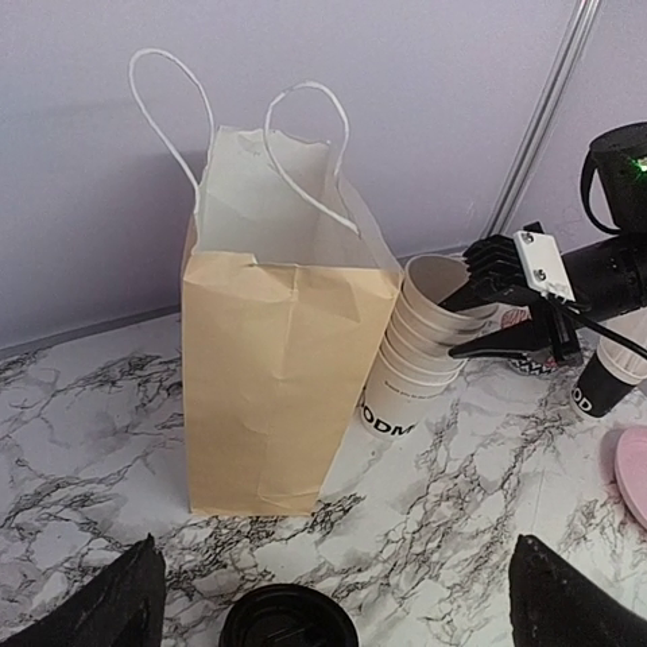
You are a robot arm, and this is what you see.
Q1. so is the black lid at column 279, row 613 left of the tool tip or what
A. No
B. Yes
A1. B. Yes

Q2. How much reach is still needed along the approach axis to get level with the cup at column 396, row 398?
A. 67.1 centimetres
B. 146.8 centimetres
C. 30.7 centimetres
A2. C. 30.7 centimetres

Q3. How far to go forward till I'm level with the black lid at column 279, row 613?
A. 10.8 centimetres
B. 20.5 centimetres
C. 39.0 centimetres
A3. A. 10.8 centimetres

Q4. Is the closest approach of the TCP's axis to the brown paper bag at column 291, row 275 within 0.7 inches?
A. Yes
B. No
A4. B. No

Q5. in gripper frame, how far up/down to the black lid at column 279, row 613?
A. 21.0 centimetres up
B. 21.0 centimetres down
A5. B. 21.0 centimetres down

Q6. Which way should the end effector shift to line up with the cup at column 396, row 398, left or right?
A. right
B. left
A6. A. right

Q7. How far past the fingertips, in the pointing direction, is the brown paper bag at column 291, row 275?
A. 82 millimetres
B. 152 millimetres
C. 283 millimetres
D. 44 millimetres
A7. B. 152 millimetres

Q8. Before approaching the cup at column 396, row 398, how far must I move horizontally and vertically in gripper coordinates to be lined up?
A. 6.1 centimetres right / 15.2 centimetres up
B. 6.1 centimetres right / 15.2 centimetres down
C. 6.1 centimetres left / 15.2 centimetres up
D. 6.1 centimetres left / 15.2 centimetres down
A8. B. 6.1 centimetres right / 15.2 centimetres down

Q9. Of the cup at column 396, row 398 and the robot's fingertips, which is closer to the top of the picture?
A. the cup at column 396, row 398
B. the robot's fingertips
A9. A. the cup at column 396, row 398

